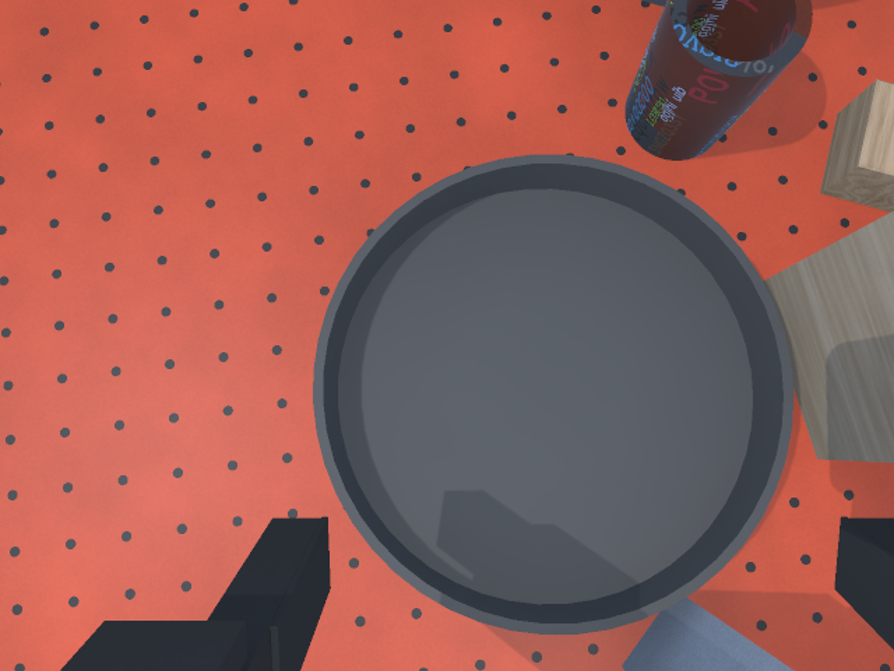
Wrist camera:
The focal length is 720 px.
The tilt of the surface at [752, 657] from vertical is 0°.
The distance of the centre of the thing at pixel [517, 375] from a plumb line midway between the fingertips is 0.040 m.
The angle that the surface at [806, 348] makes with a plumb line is 0°.
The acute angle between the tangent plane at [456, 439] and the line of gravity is 90°.
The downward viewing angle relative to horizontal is 81°.
